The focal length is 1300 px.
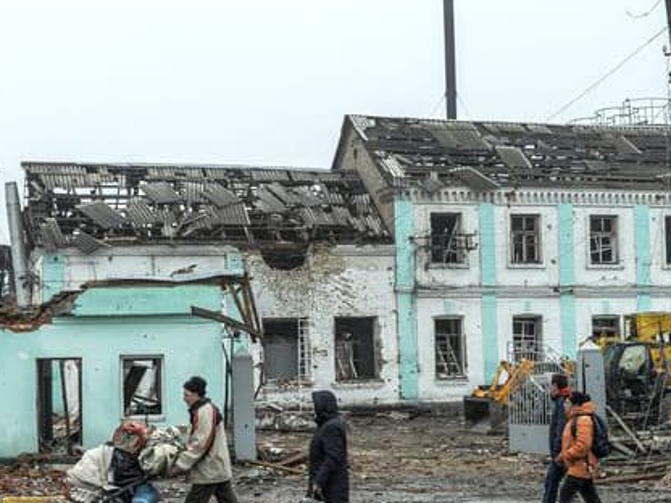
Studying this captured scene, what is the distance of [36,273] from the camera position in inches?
1555

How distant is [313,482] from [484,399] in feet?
76.2

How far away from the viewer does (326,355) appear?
4081 centimetres

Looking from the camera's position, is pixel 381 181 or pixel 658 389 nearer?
pixel 658 389

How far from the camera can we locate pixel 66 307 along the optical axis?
25.0 meters

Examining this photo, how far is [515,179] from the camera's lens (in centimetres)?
4393

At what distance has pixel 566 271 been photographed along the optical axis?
43.8 meters

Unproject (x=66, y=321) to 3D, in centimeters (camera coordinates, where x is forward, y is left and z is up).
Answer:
(2510, 521, -136)

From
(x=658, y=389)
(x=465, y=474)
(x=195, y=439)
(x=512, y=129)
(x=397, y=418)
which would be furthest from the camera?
(x=512, y=129)

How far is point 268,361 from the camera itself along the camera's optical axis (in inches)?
1589

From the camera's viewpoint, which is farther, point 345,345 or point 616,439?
point 345,345

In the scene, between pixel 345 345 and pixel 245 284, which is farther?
pixel 345 345

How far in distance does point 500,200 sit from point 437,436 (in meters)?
11.8

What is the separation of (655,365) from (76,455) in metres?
15.6

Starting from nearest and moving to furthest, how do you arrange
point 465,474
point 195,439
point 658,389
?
point 195,439 < point 465,474 < point 658,389

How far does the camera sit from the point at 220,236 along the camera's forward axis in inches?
1595

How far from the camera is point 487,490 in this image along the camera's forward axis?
21304 millimetres

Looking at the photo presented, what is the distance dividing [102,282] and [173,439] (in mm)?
12703

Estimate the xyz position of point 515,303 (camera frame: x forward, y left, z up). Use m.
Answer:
(43.23, -5.94, -1.74)

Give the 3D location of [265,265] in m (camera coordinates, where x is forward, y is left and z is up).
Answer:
(40.60, 2.19, -0.43)

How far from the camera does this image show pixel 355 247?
136 ft

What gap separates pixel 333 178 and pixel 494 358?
8.38m

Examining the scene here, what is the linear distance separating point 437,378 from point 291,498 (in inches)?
888
